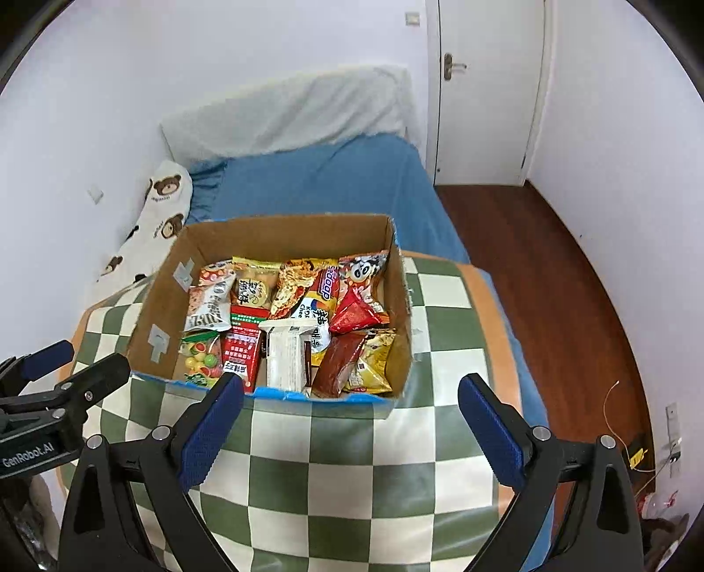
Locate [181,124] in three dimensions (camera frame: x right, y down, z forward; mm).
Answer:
(-1190, -1223, 1323)

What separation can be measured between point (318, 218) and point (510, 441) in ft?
1.315

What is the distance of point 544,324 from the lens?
129.0 centimetres

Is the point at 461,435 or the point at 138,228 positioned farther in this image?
the point at 138,228

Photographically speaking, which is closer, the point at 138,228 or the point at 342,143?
the point at 138,228

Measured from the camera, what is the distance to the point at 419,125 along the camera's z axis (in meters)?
1.610

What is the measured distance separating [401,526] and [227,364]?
1.161ft

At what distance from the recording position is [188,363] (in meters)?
0.349

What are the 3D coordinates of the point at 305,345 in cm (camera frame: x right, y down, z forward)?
(-6.3, 6.6, 37.1)

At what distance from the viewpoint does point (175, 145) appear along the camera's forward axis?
4.689ft

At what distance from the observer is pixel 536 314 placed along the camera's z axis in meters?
1.330

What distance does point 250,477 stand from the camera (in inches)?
12.18

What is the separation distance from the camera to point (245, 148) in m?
1.583

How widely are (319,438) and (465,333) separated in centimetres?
27.9

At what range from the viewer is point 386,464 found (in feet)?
1.056

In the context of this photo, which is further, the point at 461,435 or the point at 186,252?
the point at 186,252

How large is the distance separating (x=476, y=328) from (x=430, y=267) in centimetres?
16.4

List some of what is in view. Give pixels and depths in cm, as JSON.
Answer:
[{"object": "cardboard box", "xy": [282, 233], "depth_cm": 43.7}, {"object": "bed", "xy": [343, 176], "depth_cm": 136.0}, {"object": "yellow packet", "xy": [372, 361], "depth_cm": 36.3}]
